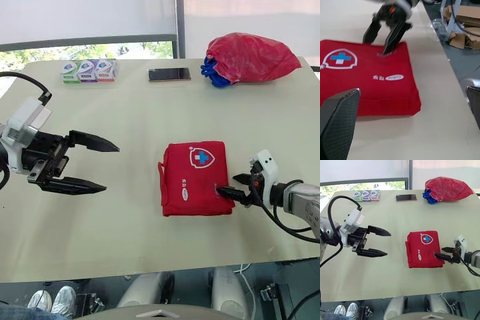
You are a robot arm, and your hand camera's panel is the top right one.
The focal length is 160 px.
Prompt: Does point column 407, row 10 appear closer to the camera than the pouch near column 360, row 77 in this picture?
Response: No

Prompt: What is the direct line distance between point column 405, row 122 and the pouch near column 360, row 77 in millimeters? Use a full sentence.
Response: The distance from point column 405, row 122 to the pouch near column 360, row 77 is 103 mm.

Prompt: How far back from the lens is point column 337, row 87 in millimeters? Use a full sentence.
Response: Point column 337, row 87 sits 231 mm from the camera.

